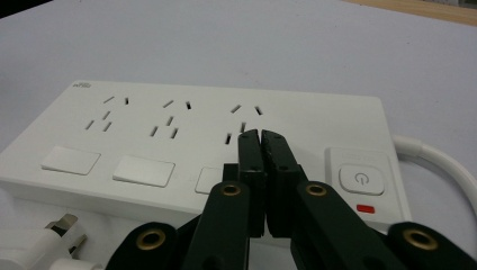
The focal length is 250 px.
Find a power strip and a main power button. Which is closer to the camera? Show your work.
Power strip: pixel (122, 154), depth: about 13.0 cm
Main power button: pixel (361, 178), depth: about 10.6 cm
Compare the depths: 10.6 < 13.0
Closer to the camera: main power button
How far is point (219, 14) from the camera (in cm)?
29.2
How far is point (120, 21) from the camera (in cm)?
30.4
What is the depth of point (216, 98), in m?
0.153
